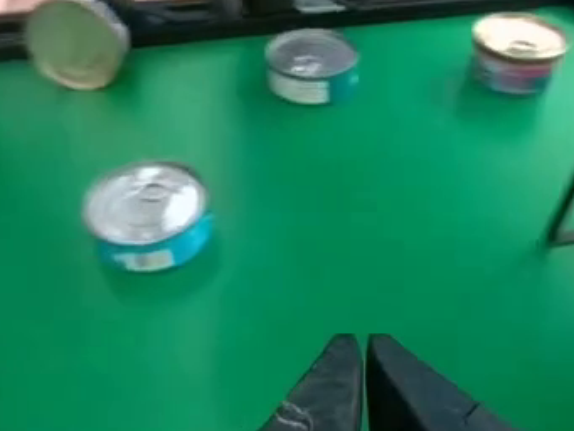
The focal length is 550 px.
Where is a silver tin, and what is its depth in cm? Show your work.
Location: (74, 29)
Edge pixels: (40, 72), (112, 11)
Size in pixels = sqrt((112 - 40)**2 + (72 - 11)**2) = 94 px
Physical size ~ 8.7 cm
Depth = focal length * physical size / size in pixels = 550 * 8.7 / 94 = 50.9 cm
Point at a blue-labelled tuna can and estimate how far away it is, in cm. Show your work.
Location: (313, 56)
Edge pixels: (268, 66), (356, 66)
Size in pixels = 356 - 268 = 88 px
Physical size ~ 8.0 cm
Depth = focal length * physical size / size in pixels = 550 * 8.0 / 88 = 50.0 cm
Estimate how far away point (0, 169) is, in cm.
45.4
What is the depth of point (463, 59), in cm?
56.7
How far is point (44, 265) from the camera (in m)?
0.385
